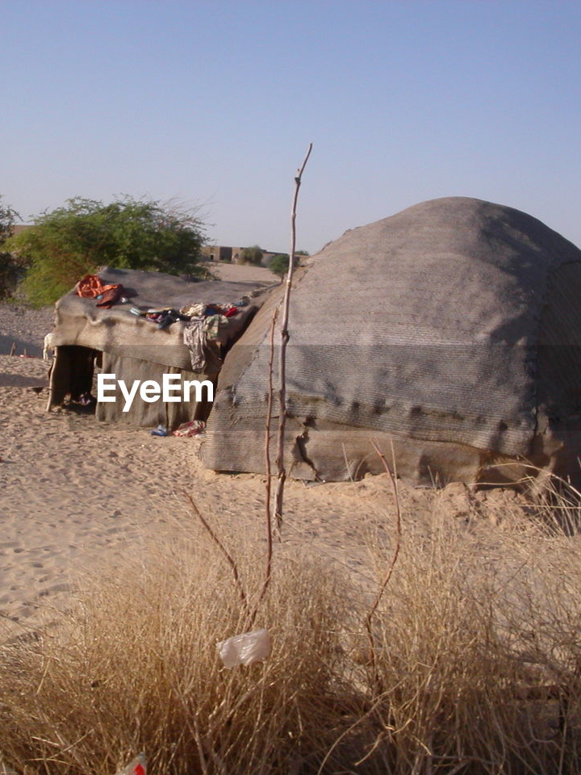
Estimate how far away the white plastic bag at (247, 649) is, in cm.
274.2
